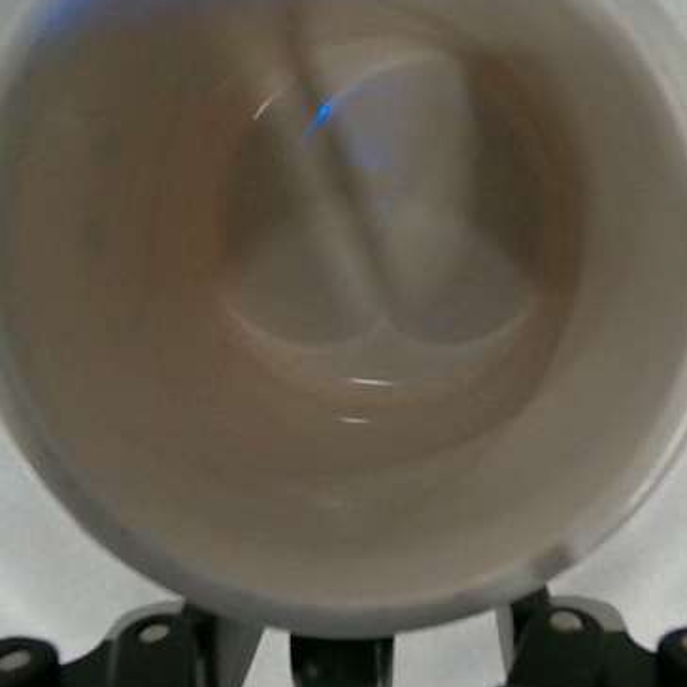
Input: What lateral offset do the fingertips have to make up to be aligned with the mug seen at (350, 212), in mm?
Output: Left by 6 mm.
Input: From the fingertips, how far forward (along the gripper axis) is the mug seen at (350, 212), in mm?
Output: 10 mm.
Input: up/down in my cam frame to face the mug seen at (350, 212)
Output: Up.
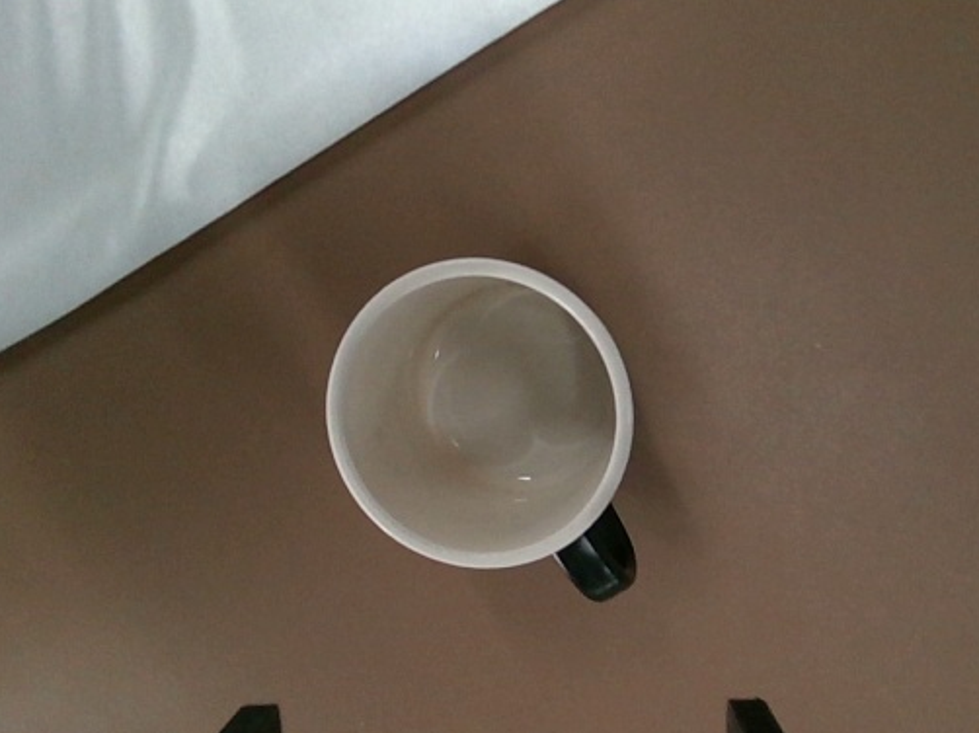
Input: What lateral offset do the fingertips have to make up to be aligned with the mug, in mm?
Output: Left by 19 mm.
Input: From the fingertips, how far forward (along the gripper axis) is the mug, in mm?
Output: 161 mm.
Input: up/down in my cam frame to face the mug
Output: Up.
